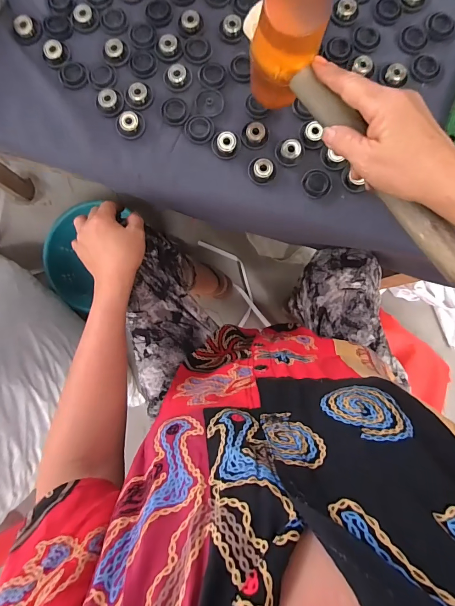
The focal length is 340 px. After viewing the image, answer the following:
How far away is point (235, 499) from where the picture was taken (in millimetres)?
220

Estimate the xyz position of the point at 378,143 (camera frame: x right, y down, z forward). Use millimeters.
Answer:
(117, -124, 260)

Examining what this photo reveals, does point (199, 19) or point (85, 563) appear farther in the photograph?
point (199, 19)

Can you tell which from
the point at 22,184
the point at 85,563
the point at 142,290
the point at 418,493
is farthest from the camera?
the point at 22,184

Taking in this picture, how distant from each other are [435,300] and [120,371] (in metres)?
0.670

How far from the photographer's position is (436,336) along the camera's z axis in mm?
887

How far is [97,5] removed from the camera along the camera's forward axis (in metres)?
0.391

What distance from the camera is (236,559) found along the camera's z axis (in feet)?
0.630

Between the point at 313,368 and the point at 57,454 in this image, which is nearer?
the point at 57,454

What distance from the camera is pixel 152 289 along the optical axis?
462 millimetres

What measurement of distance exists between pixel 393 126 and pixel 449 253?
12.3cm

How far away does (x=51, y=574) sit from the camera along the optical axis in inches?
9.19

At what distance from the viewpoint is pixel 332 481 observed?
0.226 m

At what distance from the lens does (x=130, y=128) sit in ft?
1.252

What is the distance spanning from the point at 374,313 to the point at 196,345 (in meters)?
0.257

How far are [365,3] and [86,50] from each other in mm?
345

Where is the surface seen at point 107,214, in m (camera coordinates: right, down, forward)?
(-0.152, -0.113, 0.416)

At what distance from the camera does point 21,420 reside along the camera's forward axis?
53.8 centimetres

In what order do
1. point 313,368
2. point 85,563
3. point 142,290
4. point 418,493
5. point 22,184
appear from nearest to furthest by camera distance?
point 418,493
point 85,563
point 313,368
point 142,290
point 22,184

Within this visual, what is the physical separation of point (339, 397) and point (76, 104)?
43.5 centimetres

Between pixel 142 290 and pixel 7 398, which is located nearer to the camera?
pixel 142 290

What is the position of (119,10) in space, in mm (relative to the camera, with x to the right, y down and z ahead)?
(-132, -357, 390)

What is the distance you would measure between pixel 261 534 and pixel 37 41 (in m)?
0.549
